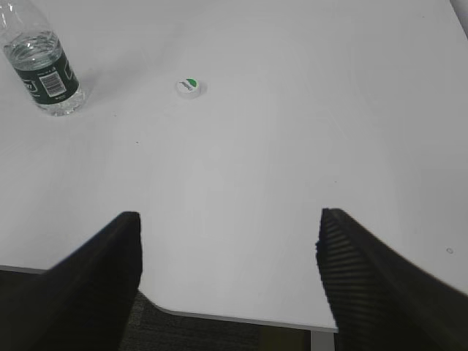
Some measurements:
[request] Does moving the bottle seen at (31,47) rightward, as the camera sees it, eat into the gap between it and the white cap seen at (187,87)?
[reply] Yes.
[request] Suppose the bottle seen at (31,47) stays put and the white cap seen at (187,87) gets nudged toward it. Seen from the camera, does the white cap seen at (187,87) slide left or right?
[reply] Left.
